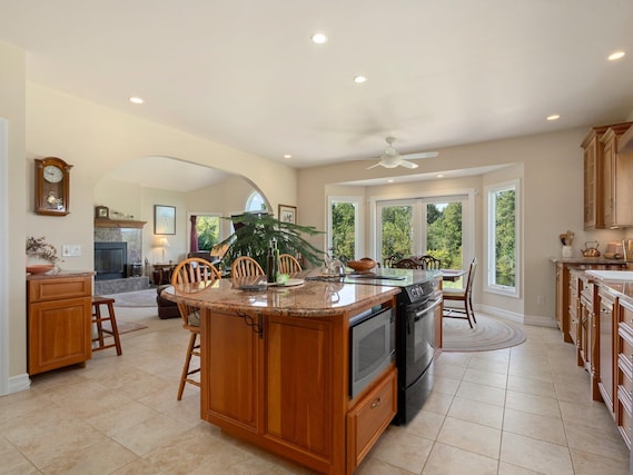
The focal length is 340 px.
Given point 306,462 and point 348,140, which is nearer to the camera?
point 306,462

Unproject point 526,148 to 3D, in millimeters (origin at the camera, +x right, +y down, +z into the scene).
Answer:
(2990, -1265, 4862)

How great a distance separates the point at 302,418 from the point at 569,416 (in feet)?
6.28

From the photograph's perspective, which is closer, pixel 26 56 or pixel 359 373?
pixel 359 373

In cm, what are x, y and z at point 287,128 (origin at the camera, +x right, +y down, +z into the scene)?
(-39, -147, 464)

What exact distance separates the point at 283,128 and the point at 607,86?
139 inches

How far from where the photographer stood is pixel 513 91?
3437 millimetres

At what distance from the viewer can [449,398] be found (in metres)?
2.61

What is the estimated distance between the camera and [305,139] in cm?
512

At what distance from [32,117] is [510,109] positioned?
16.3 ft

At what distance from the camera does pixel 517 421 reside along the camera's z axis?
2.28 metres

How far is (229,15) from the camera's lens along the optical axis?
2.33 meters

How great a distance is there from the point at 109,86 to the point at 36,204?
1325 millimetres

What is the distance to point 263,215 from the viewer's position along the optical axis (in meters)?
5.74

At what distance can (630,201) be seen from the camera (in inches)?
137

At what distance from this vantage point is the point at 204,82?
3325mm

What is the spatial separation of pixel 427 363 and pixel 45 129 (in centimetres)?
412

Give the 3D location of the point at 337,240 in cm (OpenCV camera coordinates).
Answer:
(44, 7, 711)

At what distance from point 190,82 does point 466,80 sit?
8.60 feet

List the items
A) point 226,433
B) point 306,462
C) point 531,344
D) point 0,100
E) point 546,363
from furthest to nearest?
point 531,344 > point 546,363 > point 0,100 > point 226,433 > point 306,462

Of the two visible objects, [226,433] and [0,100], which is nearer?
[226,433]

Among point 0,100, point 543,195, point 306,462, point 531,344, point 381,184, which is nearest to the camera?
point 306,462

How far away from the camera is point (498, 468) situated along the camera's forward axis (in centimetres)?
179
